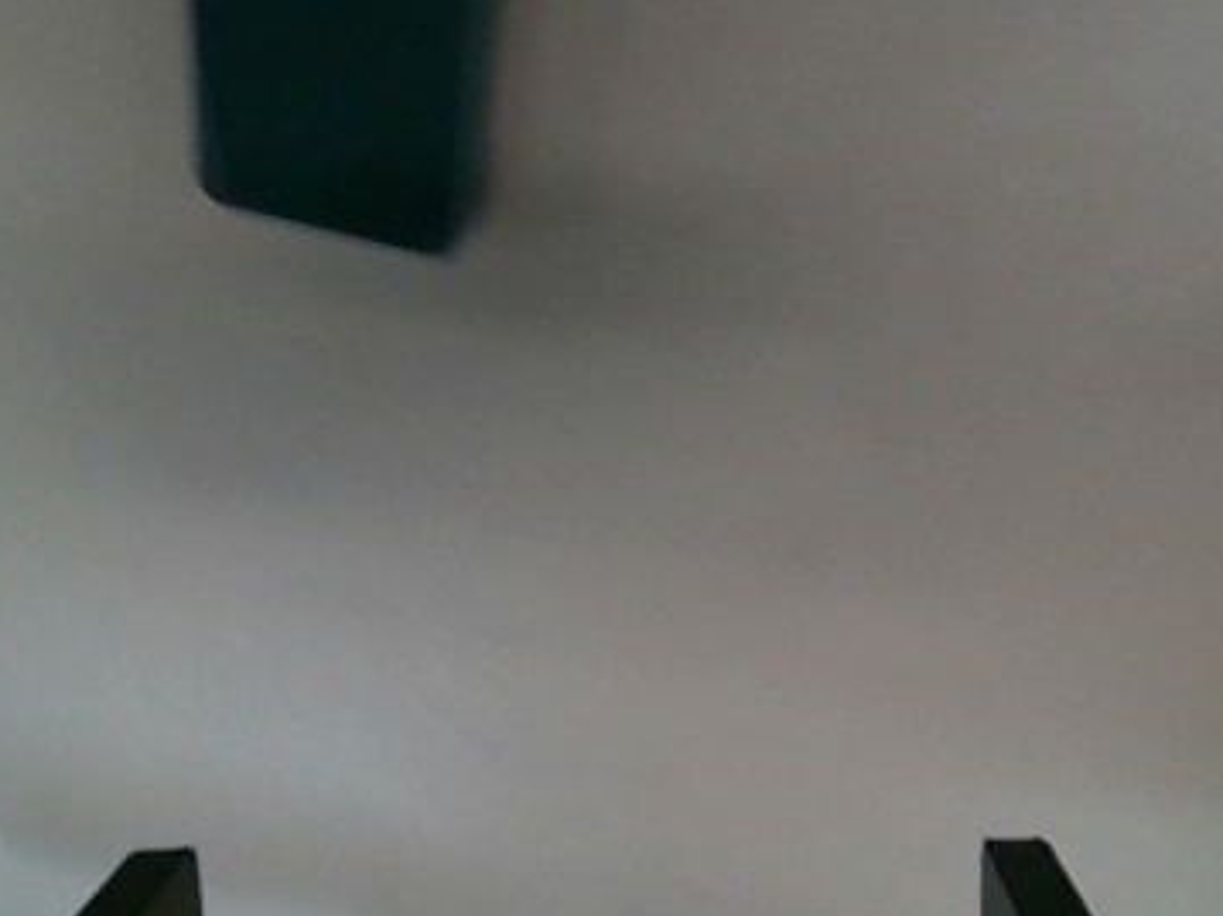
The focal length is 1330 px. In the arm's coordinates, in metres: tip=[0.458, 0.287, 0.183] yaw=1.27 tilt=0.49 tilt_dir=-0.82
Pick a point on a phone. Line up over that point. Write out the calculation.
Phone: at (343, 52)
Where the gripper would land: (825, 252)
Error right in the image ≈ -0.110 m
Error up in the image ≈ 0.047 m
Image right, in the arm's axes = (cos(yaw), sin(yaw)) = (cos(1.27), sin(1.27)) = (0.296, 0.955)
Image up, in the arm's axes = (-sin(yaw), cos(yaw)) = (-0.955, 0.296)
Move = error right * image right + error up * image up = -0.110 * (0.296, 0.955) + 0.047 * (-0.955, 0.296) = (-0.077, -0.091) m
Target = tip + move = (0.458, 0.287) + (-0.077, -0.091) = (0.381, 0.196) m
Length of the move = sqrt((-0.077)^2 + (-0.091)^2) = 0.119 m
Lined up to begin with (within 0.02 m)? 0.119 >= 0.02, so no
